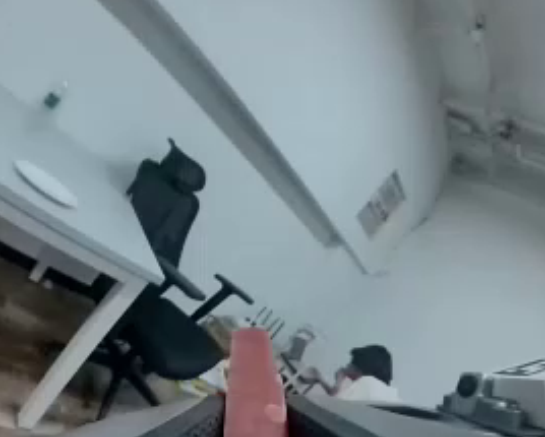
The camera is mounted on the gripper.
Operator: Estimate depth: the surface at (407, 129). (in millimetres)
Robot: 2420 millimetres
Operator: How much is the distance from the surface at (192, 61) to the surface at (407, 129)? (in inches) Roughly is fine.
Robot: 70 inches
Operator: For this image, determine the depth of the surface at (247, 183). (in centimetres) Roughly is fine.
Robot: 198 centimetres
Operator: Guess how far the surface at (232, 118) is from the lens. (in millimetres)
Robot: 1742 millimetres
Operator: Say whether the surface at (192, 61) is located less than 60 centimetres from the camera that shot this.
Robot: Nope
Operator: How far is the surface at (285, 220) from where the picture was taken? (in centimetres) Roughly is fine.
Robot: 230 centimetres
